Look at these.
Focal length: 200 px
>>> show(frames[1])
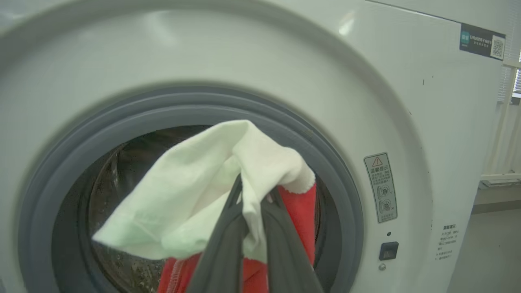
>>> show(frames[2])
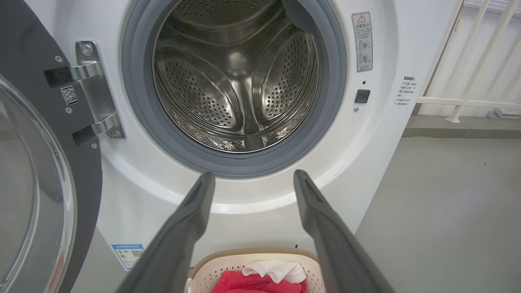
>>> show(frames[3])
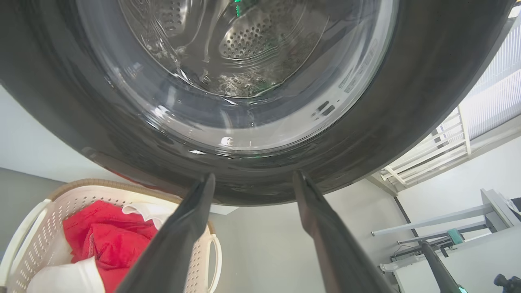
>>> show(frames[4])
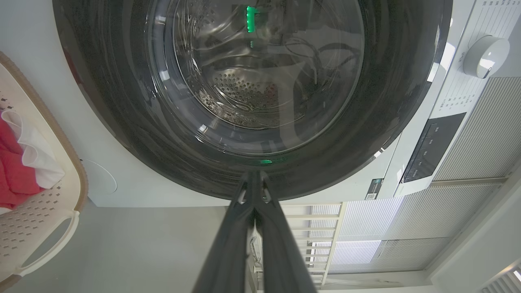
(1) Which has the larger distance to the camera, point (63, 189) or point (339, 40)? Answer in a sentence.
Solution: Comparing point (339, 40) and point (63, 189), the more distant object is point (63, 189).
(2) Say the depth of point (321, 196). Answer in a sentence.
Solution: The camera sees point (321, 196) at a depth of 419 millimeters.
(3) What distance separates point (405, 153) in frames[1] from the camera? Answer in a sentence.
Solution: Relative to the camera, point (405, 153) in frames[1] sits at a depth of 180 millimeters.
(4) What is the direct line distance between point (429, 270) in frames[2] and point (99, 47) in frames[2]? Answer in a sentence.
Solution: Measured point to point, point (429, 270) in frames[2] and point (99, 47) in frames[2] are 987 millimeters apart.
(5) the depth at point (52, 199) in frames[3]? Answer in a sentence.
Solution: Point (52, 199) in frames[3] appears at a camera distance of 290 millimeters.
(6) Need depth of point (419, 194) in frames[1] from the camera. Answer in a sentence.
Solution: The depth at point (419, 194) in frames[1] is 190 millimeters.
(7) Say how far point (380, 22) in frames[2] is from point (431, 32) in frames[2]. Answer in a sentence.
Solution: A straight line from point (380, 22) in frames[2] to point (431, 32) in frames[2] would be 69 millimeters long.
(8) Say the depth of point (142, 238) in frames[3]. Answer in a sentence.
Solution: The depth of point (142, 238) in frames[3] is 379 millimeters.
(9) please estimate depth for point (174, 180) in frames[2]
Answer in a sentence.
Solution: The camera's distance to point (174, 180) in frames[2] comes out to 390 millimeters.
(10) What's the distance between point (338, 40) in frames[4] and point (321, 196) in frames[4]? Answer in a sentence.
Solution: The estimated distance from point (321, 196) in frames[4] to point (338, 40) in frames[4] is 290 millimeters.
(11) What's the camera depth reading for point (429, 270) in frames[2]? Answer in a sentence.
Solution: The photo places point (429, 270) in frames[2] at a depth of 610 millimeters.
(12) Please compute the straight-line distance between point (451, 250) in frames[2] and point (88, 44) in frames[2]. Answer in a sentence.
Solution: The estimated distance from point (88, 44) in frames[2] to point (451, 250) in frames[2] is 1137 millimeters.
